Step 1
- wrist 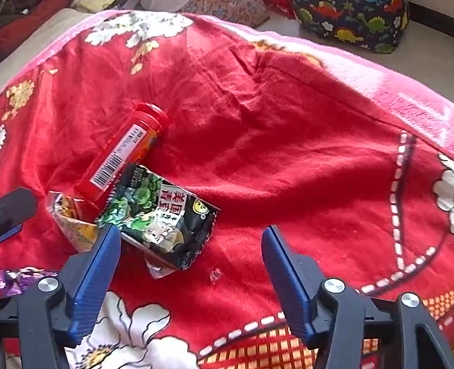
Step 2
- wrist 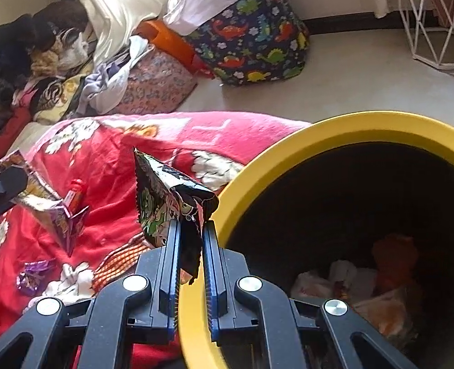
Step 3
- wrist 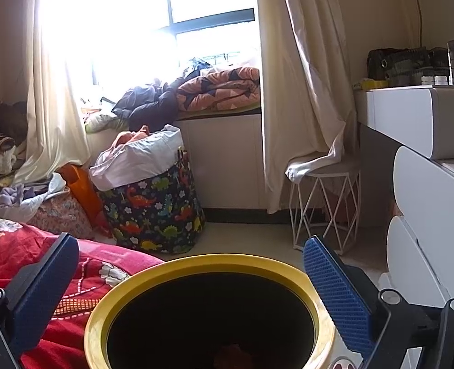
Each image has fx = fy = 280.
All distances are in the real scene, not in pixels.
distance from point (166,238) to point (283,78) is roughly 95.8cm
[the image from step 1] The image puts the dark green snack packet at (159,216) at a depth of 16.3cm.
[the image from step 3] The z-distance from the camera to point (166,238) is 135.5cm.
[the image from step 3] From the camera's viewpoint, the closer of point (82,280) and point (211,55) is point (82,280).
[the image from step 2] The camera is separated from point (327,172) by 26.1cm.
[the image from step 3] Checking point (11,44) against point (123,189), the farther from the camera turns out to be point (11,44).
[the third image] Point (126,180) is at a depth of 122.7cm.
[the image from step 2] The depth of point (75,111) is 150.0cm.
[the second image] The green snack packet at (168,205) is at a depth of 12.5cm.
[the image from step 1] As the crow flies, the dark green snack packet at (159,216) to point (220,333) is 7.7cm.
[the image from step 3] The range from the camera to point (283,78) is 122.1cm.
